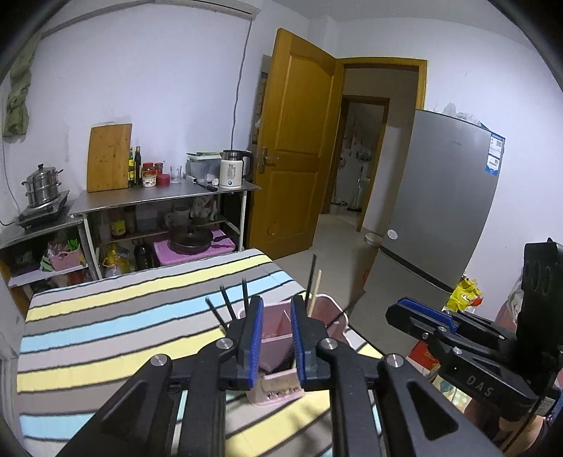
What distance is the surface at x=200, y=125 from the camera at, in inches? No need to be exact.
Its depth is about 53 inches.
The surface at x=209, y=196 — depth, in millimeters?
I'd say 1523 millimeters.
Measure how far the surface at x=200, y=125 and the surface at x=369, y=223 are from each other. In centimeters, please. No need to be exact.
Somewhere around 253 centimeters.
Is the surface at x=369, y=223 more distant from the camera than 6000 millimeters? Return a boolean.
false
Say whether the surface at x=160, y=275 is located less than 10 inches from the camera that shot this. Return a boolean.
false
